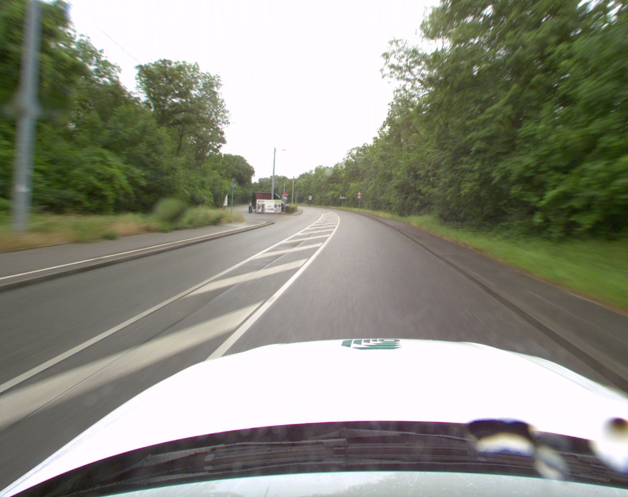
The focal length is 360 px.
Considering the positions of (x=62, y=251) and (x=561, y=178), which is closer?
(x=561, y=178)

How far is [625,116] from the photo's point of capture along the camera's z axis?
7882 mm

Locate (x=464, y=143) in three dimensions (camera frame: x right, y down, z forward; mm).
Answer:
(6726, -4575, 14719)

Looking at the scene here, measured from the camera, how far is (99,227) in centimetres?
1489

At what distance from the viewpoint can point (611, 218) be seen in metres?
8.98

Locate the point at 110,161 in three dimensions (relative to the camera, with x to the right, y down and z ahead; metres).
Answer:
(-10.78, -4.75, 20.79)

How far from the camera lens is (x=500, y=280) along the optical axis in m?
6.39

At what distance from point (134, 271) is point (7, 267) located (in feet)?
8.00

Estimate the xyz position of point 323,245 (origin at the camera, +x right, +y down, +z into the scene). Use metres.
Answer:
(0.47, -0.14, 13.82)

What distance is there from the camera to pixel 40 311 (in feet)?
19.9

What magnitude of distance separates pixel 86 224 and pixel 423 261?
12005mm

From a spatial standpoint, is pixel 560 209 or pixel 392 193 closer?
pixel 560 209

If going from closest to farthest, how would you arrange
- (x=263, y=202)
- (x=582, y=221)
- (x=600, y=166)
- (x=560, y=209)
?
1. (x=600, y=166)
2. (x=582, y=221)
3. (x=560, y=209)
4. (x=263, y=202)

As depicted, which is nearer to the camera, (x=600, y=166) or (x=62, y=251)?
(x=600, y=166)

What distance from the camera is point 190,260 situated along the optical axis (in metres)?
10.9

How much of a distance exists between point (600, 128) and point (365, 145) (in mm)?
69464

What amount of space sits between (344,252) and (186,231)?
10581 millimetres

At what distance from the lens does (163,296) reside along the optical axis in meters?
6.68

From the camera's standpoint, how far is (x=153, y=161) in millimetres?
24459

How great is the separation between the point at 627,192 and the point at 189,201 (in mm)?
38490

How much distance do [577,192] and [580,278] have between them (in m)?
5.40

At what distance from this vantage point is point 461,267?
7772 mm

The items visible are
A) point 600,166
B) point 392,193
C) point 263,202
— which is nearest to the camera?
point 600,166
